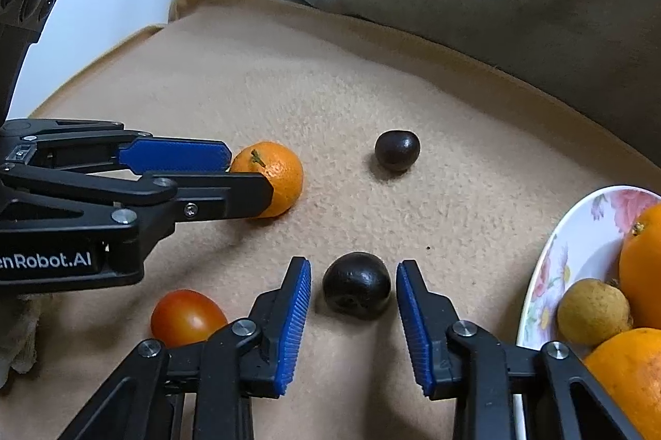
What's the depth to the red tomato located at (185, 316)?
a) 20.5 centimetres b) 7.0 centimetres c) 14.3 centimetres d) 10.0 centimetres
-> d)
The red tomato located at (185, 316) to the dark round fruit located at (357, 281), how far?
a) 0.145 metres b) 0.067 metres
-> b)
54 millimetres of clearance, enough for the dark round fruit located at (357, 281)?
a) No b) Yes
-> b)
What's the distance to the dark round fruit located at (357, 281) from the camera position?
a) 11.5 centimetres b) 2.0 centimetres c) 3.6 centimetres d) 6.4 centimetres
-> a)
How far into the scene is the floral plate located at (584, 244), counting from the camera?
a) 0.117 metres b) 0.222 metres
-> a)
